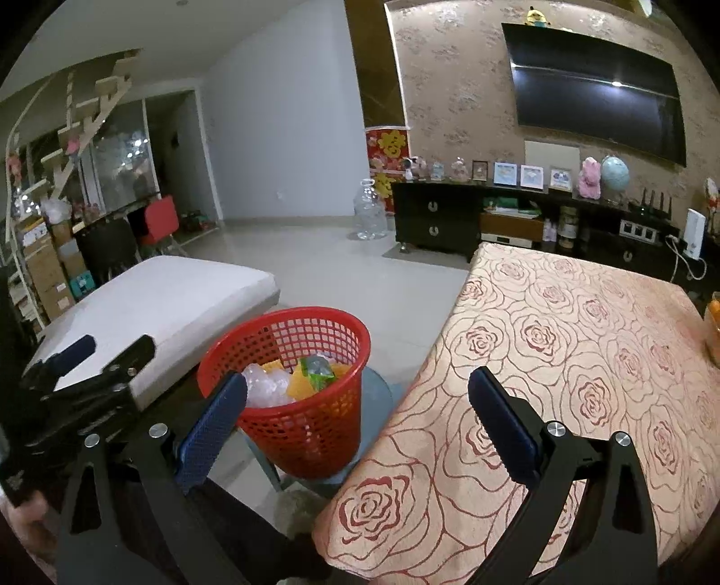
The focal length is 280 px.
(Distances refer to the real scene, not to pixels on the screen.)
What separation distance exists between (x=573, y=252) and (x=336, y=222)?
6.152ft

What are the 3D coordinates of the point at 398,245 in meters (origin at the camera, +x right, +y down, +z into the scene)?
(0.270, -0.336, 1.803)

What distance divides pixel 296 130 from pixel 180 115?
2.475 metres

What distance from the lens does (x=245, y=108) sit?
2.266 meters

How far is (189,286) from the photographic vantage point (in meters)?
0.584

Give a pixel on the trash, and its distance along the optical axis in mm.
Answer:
(293, 383), 308 mm

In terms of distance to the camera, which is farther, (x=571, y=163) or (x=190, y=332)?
(x=571, y=163)

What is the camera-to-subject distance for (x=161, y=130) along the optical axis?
322.5 cm

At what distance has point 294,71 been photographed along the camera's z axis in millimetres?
1794

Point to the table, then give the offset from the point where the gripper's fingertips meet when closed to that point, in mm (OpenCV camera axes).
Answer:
[585,342], offset (348, 34, 186)

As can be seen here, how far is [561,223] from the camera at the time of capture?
1.203m

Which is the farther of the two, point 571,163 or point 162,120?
point 162,120

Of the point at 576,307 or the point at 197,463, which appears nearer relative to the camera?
the point at 197,463

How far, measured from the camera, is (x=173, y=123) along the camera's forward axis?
2.953m

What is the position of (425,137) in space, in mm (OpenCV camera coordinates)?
(460, -1078, 1622)

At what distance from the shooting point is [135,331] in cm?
43.4

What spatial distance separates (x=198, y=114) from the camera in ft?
8.614

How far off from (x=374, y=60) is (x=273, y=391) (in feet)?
6.999

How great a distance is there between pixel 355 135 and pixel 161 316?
6.340ft
